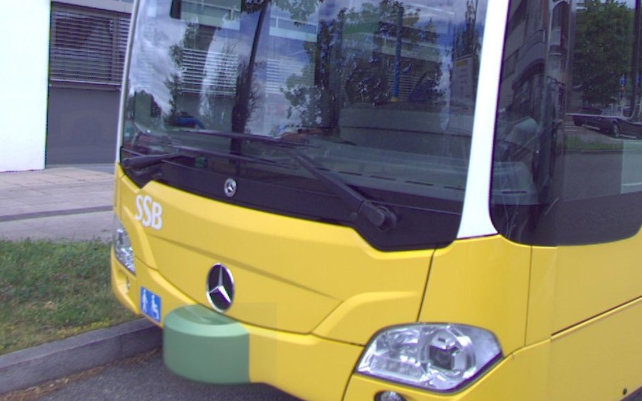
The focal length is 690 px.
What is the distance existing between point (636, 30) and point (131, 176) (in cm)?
251

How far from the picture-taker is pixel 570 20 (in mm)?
2511

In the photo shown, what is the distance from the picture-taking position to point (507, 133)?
2377 mm

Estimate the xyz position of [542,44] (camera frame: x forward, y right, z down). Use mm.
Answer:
(2333, 744, -505)

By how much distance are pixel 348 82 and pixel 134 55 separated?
138 cm

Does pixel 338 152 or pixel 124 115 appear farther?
pixel 124 115

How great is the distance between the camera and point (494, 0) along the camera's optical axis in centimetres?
219

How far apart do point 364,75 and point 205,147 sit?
2.62 ft

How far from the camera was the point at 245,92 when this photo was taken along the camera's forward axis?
4.61m

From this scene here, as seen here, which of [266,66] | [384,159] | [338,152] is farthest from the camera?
[266,66]

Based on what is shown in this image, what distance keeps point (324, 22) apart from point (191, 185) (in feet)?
7.08

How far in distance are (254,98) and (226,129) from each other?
1.61 meters

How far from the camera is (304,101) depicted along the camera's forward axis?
4.99 metres

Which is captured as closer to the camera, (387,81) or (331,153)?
(387,81)

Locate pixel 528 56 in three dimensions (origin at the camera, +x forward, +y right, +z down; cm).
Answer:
(224, 67, -45)

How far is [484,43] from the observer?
225 cm

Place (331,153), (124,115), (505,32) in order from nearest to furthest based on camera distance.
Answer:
(505,32) → (331,153) → (124,115)

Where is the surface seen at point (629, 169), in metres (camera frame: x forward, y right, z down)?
(2.97, 1.28, -0.13)

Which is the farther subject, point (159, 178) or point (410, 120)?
point (410, 120)

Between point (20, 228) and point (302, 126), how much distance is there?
4.37 metres

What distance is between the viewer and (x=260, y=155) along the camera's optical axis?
2896 millimetres

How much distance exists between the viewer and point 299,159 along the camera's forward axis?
286 centimetres

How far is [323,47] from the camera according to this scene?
16.4ft
